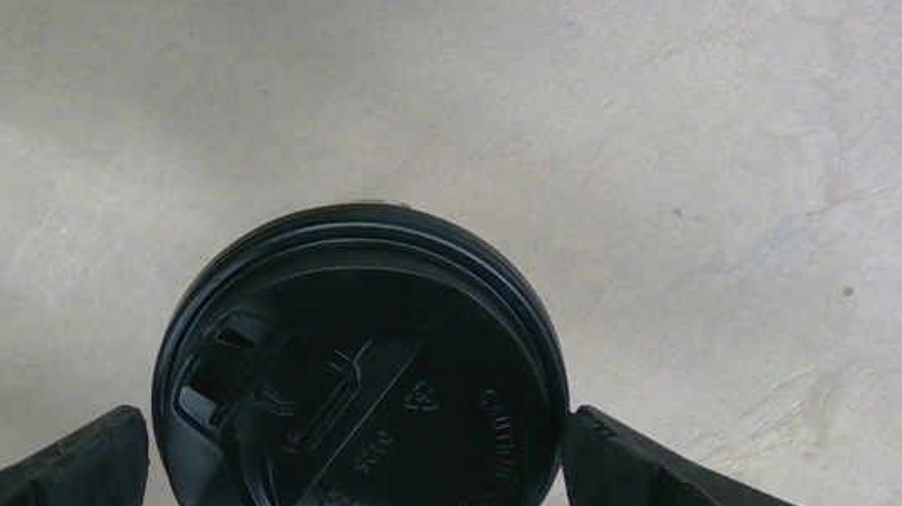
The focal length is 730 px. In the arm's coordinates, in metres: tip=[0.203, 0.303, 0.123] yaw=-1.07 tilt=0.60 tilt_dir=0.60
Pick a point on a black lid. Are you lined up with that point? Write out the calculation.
Black lid: pixel (360, 411)
Spot straight below the gripper: (354, 420)
Gap right in the image ~ 0.002 m
Gap up in the image ~ 0.004 m
Image right, in the arm's axes = (cos(yaw), sin(yaw)) = (cos(-1.07), sin(-1.07)) = (0.480, -0.877)
Image up, in the arm's axes = (-sin(yaw), cos(yaw)) = (0.877, 0.480)
Move = gap right * image right + gap up * image up = 0.002 * (0.480, -0.877) + 0.004 * (0.877, 0.480) = (0.004, 0.000) m
New position = tip + move = (0.203, 0.303) + (0.004, 0.000) = (0.207, 0.303) m
Length of the move = sqrt(0.004**2 + 0.000**2) = 0.004 m
Lined up (within 0.02 m)? 0.004 < 0.02, so yes
